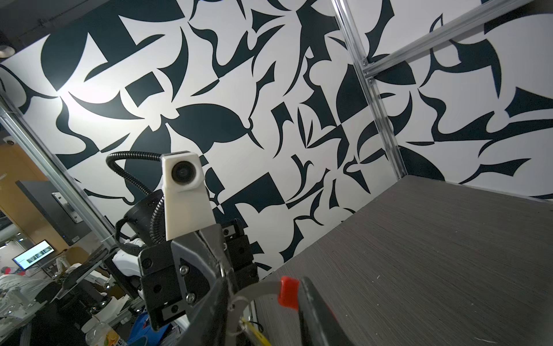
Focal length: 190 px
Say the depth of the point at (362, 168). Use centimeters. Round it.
about 79 cm
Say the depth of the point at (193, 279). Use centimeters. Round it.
about 16 cm
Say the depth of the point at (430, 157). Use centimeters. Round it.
about 66 cm
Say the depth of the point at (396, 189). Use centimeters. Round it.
about 72 cm
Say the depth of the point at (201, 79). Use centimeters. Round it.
about 63 cm
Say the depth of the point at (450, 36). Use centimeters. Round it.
about 44 cm
